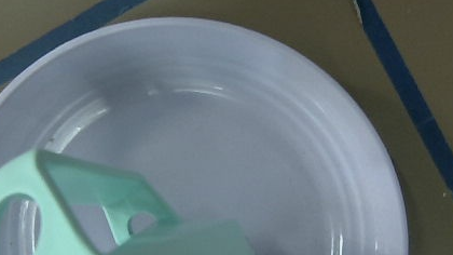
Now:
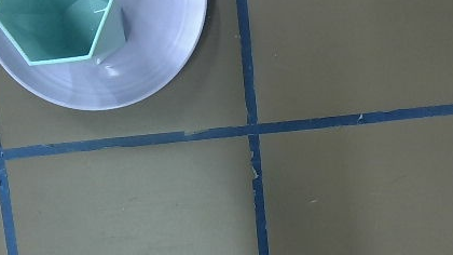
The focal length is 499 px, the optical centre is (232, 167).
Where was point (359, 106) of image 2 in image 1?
out of view
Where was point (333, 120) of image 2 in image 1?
out of view
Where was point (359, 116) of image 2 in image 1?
out of view
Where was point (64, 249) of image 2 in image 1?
out of view
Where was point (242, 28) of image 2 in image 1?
[447, 175]
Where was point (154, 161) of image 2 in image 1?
out of view
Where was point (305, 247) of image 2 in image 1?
out of view
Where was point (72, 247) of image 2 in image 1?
out of view
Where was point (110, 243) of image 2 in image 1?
out of view
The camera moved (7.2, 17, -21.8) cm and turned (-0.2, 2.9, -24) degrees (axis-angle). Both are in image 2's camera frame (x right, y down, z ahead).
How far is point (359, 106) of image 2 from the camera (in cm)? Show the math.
Same point in image 1: out of view, so can't triangulate
Depth by eye: about 47.0 cm
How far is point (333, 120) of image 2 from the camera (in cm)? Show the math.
Same point in image 1: out of view, so can't triangulate
Depth by eye: about 47.2 cm
